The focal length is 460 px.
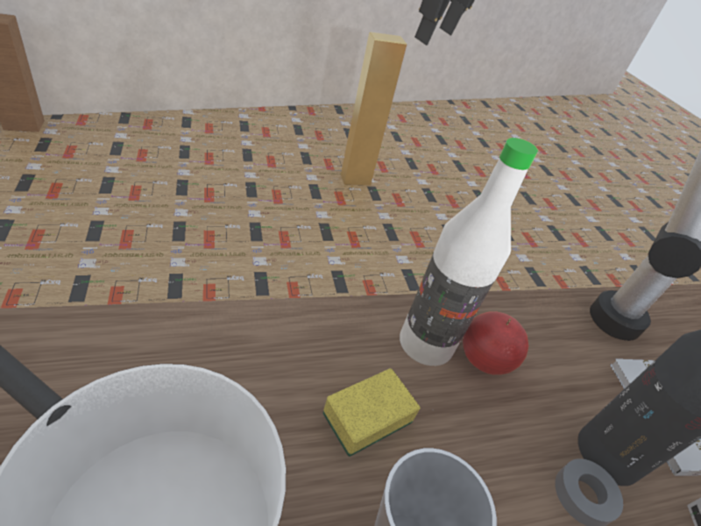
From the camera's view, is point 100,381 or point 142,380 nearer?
point 100,381

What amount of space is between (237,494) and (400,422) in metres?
0.181

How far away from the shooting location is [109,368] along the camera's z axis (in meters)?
0.516

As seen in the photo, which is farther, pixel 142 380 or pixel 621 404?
pixel 621 404

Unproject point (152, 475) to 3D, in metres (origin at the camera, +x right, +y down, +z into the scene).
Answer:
(-0.189, 0.203, 0.440)

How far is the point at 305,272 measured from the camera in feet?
6.571

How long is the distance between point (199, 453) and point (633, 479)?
1.552 feet

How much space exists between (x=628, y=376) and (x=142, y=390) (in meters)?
0.613

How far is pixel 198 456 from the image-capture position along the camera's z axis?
18.16 inches

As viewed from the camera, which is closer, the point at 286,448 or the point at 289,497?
the point at 289,497

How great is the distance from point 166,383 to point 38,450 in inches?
4.06

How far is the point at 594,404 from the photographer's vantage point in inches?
23.89

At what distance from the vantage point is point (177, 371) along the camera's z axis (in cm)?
40.8

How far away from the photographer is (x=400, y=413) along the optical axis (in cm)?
50.4

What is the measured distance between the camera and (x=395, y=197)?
8.411 feet

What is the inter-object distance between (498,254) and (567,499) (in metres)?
0.272

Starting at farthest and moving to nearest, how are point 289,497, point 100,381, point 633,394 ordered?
point 633,394 > point 289,497 > point 100,381

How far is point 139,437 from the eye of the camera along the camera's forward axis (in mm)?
463

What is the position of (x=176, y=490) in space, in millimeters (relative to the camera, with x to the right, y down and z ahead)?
(-164, 214, 435)

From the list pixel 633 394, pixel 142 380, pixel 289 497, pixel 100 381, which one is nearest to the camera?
pixel 100 381

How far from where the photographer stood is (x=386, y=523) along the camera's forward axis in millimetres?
354

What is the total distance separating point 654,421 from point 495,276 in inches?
8.18

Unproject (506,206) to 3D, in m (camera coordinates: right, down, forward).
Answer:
(0.155, -0.056, 0.459)
